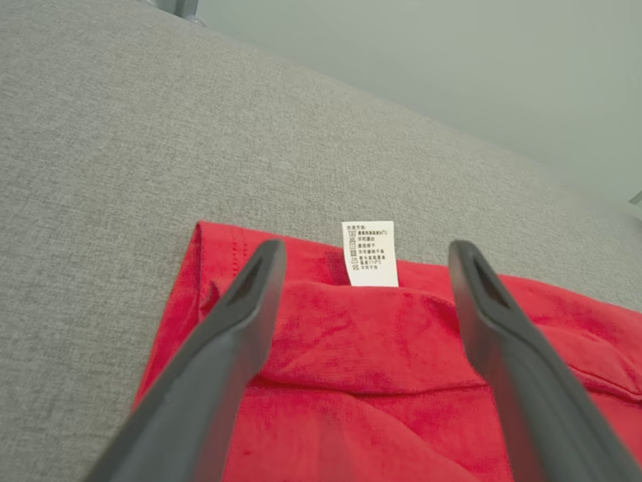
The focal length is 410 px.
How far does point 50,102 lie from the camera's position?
0.663 feet

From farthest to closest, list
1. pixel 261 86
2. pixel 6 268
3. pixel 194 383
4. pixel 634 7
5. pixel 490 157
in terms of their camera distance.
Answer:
pixel 634 7, pixel 490 157, pixel 261 86, pixel 6 268, pixel 194 383

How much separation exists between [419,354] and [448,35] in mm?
573

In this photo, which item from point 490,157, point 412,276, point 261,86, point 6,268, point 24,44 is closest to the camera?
point 6,268

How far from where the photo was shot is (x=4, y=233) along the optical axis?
0.154m

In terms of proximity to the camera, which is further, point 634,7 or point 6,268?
point 634,7

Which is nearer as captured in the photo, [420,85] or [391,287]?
[391,287]

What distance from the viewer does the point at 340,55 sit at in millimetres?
611

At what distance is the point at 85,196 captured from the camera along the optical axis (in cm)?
17.6

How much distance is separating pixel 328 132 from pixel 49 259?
185mm

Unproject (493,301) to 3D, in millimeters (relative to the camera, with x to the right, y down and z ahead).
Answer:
(34, 12, 78)

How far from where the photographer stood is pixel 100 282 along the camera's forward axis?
15.6cm

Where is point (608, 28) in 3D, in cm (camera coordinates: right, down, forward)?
(44.2, -32.6, 56.7)

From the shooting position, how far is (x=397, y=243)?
228 millimetres

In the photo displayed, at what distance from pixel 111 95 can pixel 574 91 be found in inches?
27.56

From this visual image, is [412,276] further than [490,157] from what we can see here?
No

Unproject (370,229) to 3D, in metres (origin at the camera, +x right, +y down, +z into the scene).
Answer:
(0.022, -0.006, 0.175)

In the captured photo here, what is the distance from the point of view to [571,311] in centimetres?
21.9

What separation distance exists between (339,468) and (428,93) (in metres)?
0.630

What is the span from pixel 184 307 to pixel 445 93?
613 millimetres

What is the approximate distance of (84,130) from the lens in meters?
0.198

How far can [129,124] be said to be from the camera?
0.212 m

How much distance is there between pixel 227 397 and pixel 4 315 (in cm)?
11.0
